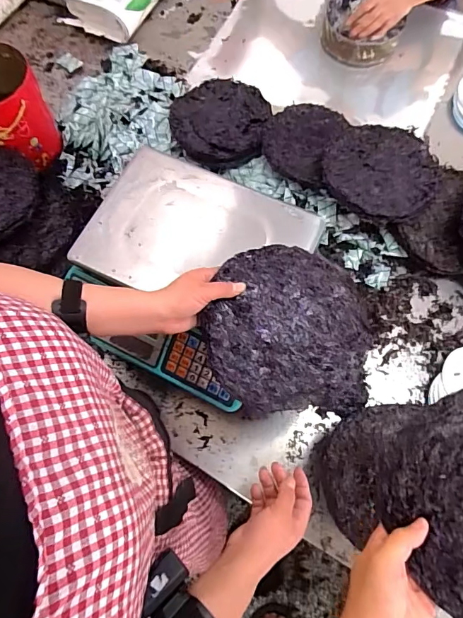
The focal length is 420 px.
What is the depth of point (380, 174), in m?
0.751
